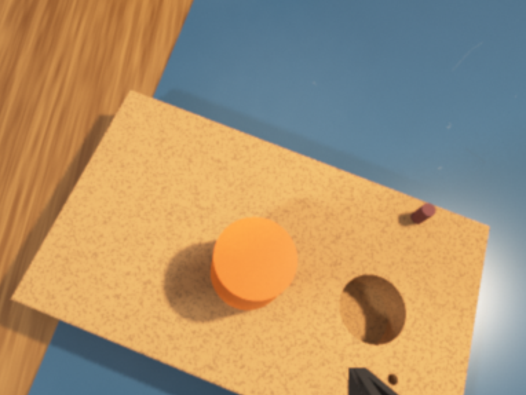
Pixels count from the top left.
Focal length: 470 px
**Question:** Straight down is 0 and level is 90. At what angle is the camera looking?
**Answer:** 22°

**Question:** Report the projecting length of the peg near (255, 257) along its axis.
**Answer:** 25 mm

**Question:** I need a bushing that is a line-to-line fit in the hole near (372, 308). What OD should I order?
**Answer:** 27 mm

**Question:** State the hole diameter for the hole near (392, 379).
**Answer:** 4 mm

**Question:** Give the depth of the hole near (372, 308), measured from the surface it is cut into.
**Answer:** 19 mm

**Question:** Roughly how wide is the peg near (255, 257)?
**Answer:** 29 mm

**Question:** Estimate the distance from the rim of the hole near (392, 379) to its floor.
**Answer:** 7 mm

